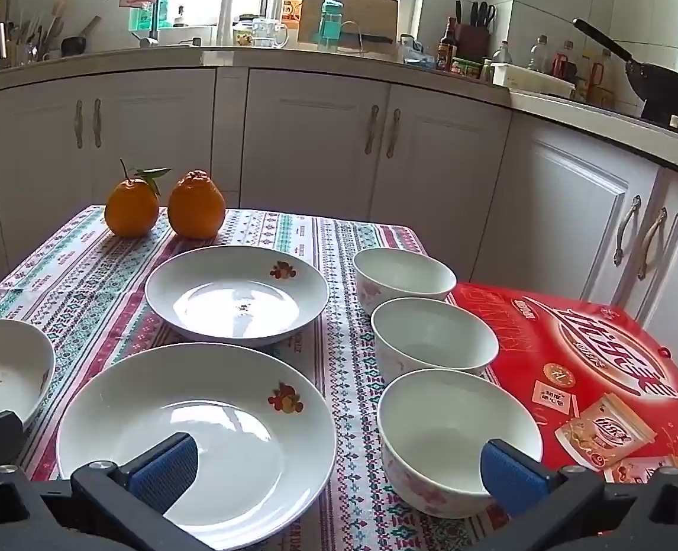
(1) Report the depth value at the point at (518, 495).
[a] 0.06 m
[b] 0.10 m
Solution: b
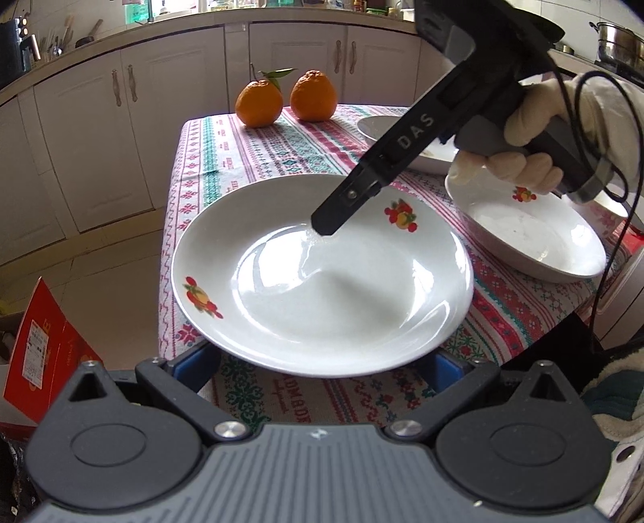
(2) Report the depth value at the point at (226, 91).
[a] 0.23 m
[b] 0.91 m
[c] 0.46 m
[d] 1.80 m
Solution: b
